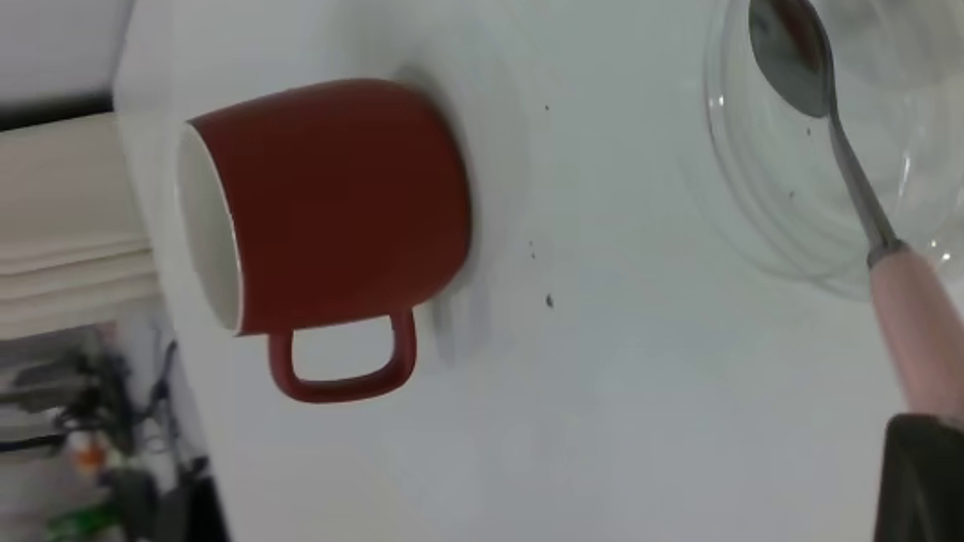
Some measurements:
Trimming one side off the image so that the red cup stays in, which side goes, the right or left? right
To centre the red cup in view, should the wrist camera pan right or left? left
